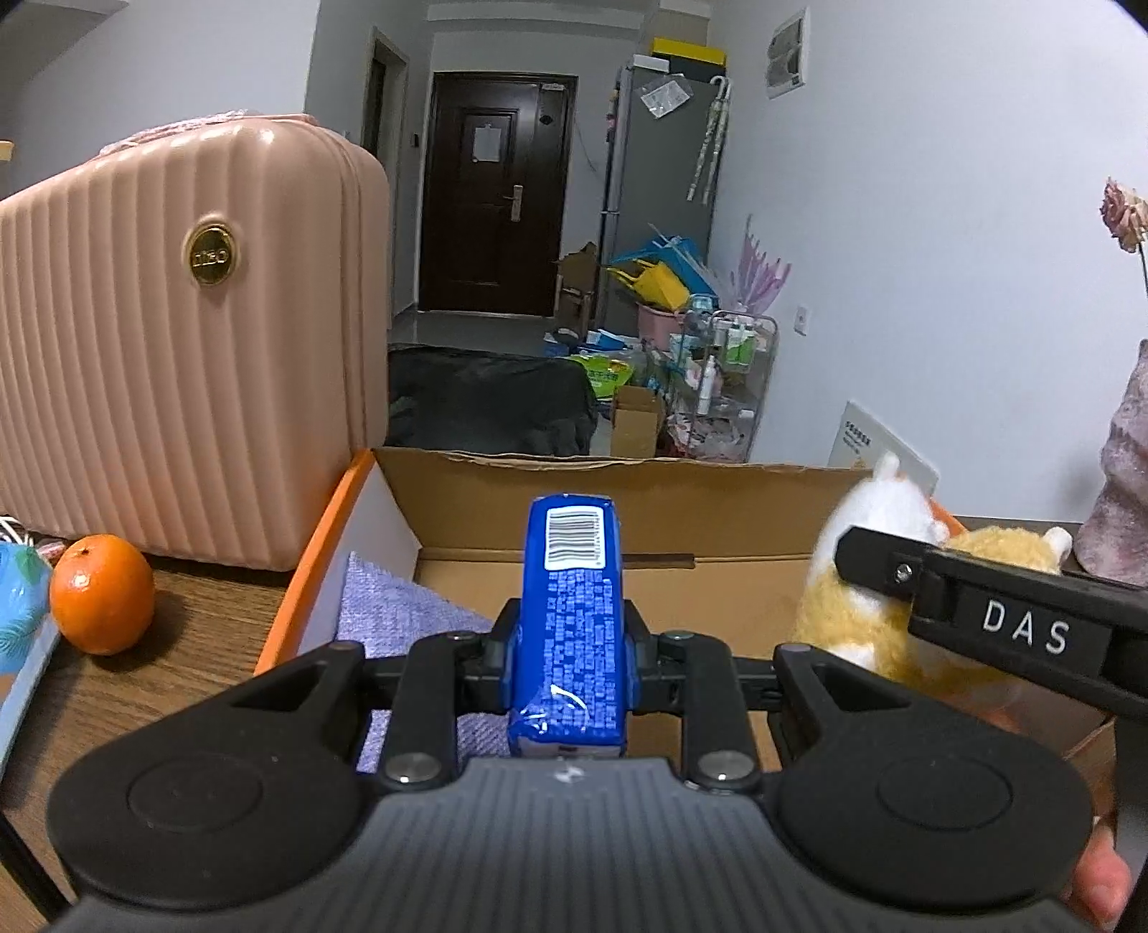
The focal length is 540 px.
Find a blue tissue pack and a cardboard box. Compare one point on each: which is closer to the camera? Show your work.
Blue tissue pack: at (567, 708), depth ≈ 10.3 cm
Cardboard box: at (636, 419), depth ≈ 192.3 cm
Compare the depths: 10.3 < 192.3
Closer: blue tissue pack
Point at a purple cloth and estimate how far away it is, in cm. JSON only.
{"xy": [384, 610], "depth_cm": 18.4}
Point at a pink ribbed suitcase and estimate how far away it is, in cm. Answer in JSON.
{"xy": [197, 316], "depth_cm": 18.0}
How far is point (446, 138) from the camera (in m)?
3.581
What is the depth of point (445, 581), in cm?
27.9
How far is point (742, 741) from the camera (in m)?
0.065
